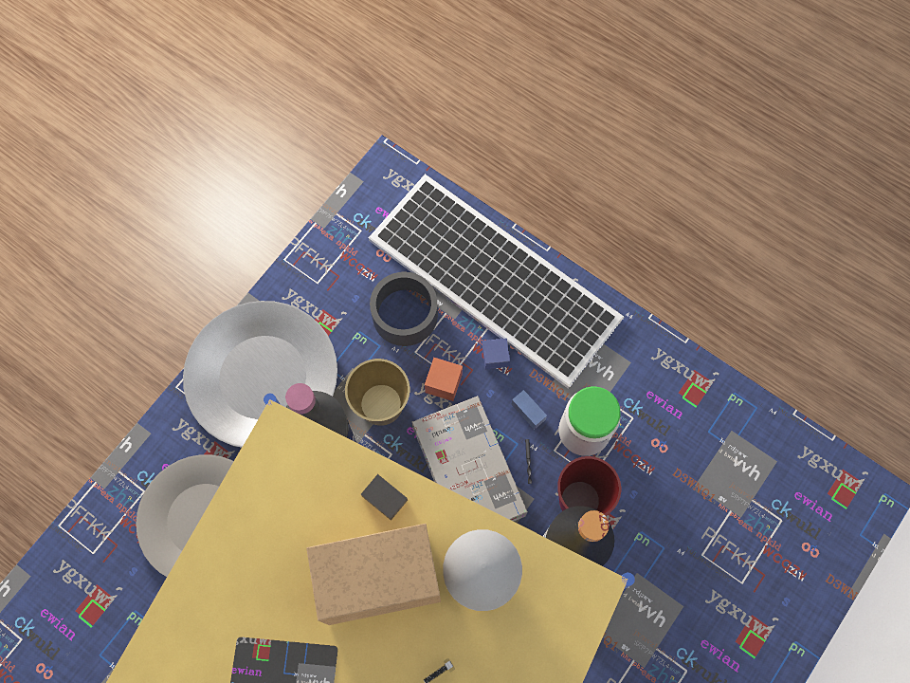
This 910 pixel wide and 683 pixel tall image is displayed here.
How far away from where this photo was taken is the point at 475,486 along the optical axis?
1340 millimetres

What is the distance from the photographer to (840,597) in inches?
52.60

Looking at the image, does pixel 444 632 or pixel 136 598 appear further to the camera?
pixel 136 598

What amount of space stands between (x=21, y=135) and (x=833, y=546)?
1.942 m

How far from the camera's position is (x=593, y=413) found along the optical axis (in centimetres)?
129.6

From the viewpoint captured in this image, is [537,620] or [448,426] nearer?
[537,620]

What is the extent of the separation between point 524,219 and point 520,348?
35.93 inches

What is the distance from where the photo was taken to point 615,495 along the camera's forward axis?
1288mm

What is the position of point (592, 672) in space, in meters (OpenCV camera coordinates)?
(0.175, 0.419, 1.307)

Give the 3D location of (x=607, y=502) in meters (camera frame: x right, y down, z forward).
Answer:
(0.196, 0.206, 1.323)

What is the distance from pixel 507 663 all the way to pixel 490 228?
0.752 metres

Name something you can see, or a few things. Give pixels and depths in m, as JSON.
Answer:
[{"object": "cup", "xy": [589, 485], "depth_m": 1.377}]

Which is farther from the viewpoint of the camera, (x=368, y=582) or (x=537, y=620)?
(x=537, y=620)

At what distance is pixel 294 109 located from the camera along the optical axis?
7.798 ft

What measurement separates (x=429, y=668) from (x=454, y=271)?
70.2 centimetres

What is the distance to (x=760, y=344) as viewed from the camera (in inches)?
86.68

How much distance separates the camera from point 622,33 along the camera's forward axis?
2.442 metres

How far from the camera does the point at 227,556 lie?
0.891 m
